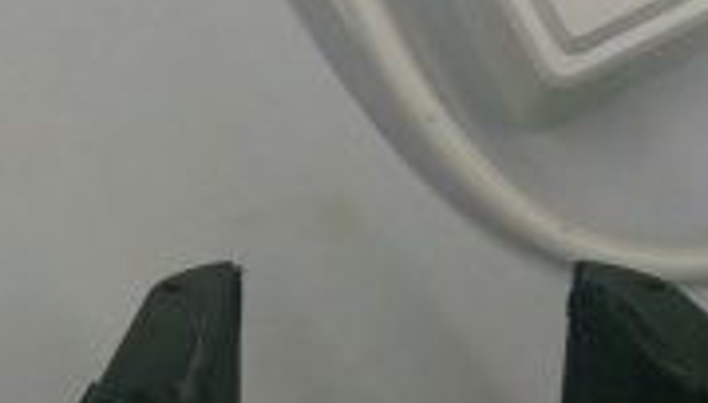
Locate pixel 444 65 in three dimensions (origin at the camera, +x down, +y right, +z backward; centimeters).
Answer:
(-2.7, 1.8, -17.7)

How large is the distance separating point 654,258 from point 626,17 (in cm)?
4.5

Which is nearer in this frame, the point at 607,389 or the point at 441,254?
the point at 607,389

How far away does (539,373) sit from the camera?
0.540 ft

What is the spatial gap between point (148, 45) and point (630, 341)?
123 millimetres

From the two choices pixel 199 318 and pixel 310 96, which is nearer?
pixel 199 318

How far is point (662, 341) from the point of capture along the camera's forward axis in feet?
0.279

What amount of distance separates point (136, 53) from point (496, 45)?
0.072 m

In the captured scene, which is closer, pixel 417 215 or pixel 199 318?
pixel 199 318

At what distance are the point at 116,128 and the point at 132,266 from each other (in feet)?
0.093

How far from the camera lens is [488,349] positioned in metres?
0.166

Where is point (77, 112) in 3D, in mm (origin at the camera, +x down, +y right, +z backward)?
(-18, -56, -174)

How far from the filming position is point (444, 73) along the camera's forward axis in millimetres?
176

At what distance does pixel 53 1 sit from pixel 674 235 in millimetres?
134

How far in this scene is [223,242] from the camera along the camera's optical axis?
169 millimetres

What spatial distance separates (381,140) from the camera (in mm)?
174

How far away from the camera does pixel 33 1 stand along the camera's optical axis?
0.587 ft

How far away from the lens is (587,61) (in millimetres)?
152

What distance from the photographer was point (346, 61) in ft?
0.581

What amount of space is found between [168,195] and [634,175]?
93 millimetres

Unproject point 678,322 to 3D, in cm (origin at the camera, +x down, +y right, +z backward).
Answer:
(1.3, 3.3, -8.9)
